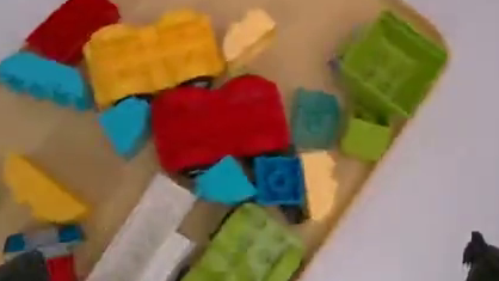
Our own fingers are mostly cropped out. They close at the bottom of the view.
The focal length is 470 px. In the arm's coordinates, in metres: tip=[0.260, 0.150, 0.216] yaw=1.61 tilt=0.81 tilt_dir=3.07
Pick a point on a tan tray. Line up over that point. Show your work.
Tan tray: pixel (313, 10)
Where the gripper would land: (217, 272)
Gap right in the picture: about 0.076 m
Gap up in the picture: about 0.210 m
Picture right, in the arm's axes = (cos(yaw), sin(yaw)) = (cos(1.61), sin(1.61)) = (-0.039, 0.999)
Picture up, in the arm's axes = (-sin(yaw), cos(yaw)) = (-0.999, -0.039)
Move = gap right * picture right + gap up * picture up = 0.076 * (-0.039, 0.999) + 0.210 * (-0.999, -0.039) = (-0.213, 0.068) m
New position = tip + move = (0.260, 0.150) + (-0.213, 0.068) = (0.047, 0.218) m
Distance to move = sqrt((-0.213)^2 + 0.068^2) = 0.224 m
Lined up before the move (within 0.02 m)? 0.224 >= 0.02, so no
